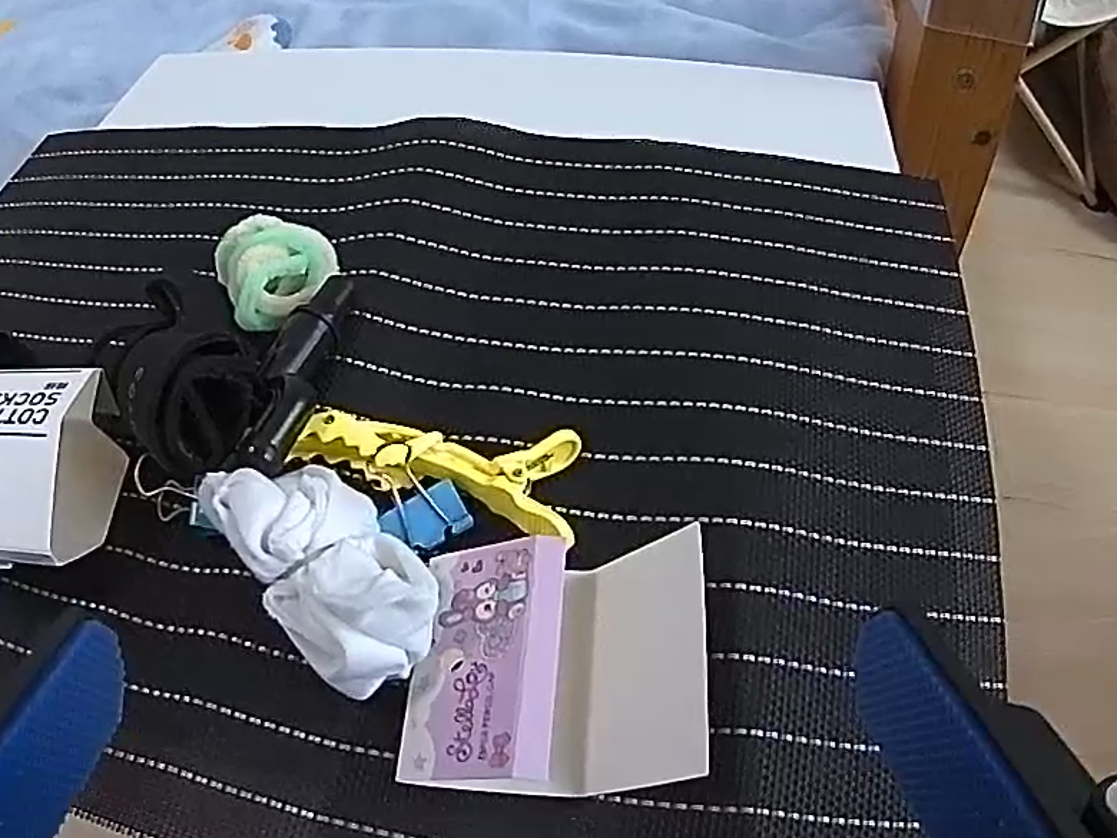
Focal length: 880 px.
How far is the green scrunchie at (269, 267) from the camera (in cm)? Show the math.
Physical size ≈ 3.8 cm
Opposite edges: (229, 302), (308, 226)
Size in the image = sqrt((308 - 229)^2 + (302 - 226)^2) = 110 px
Depth = focal length * physical size / size in the image = 880 * 3.8 / 110 = 30.4 cm
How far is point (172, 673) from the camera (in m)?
0.222
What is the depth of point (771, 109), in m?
0.371
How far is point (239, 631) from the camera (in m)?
0.230
